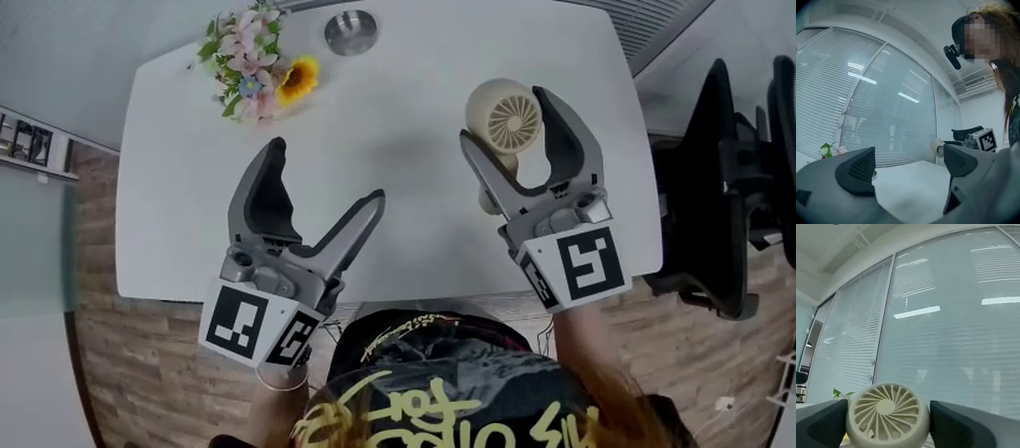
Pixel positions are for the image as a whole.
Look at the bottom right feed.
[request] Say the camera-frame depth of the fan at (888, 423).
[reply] 0.061 metres
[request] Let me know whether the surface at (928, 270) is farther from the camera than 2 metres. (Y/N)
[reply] N
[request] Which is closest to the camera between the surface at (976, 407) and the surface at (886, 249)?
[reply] the surface at (976, 407)
